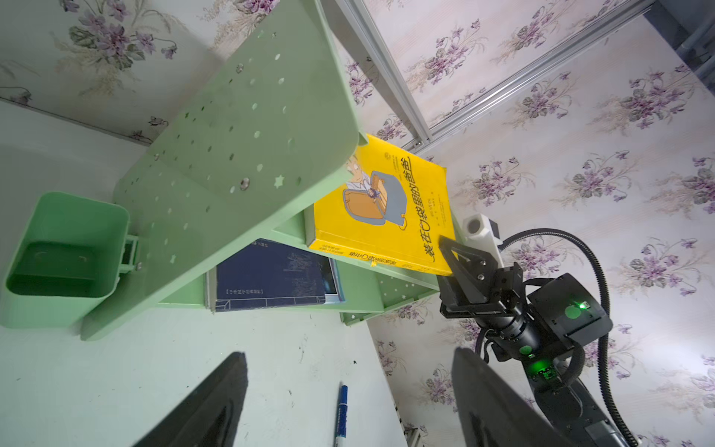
Which side edge, right or left, could the small green cup at pixel (65, 259) reach with the shorter sideways trip?
left
Panning which way, right or left, would bring the small green cup at pixel (65, 259) through the centre of the view before it exits?
left
If you cut out the yellow book at pixel (387, 208) and the navy book at pixel (271, 275) and pasted them in a row reversing their left-to-right order, which would be leftmost, the yellow book at pixel (387, 208) or the navy book at pixel (271, 275)?
the yellow book
Were the navy book at pixel (271, 275) and the yellow book at pixel (387, 208) swapped, would the camera then see the navy book at pixel (271, 275) to the left or right of the yellow book at pixel (387, 208)?
right
